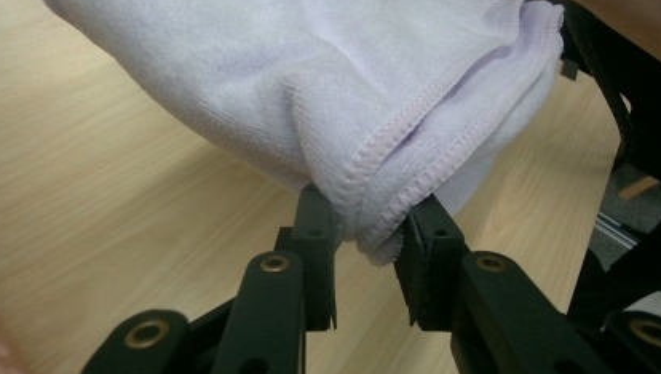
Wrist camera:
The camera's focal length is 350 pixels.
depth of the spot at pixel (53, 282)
The depth is 201 mm.

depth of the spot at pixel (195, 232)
The depth is 235 mm.

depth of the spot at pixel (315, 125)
The depth is 94 mm.

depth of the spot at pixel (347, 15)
The depth is 138 mm.

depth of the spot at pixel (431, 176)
The depth is 91 mm.

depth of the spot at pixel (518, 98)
The depth is 112 mm.

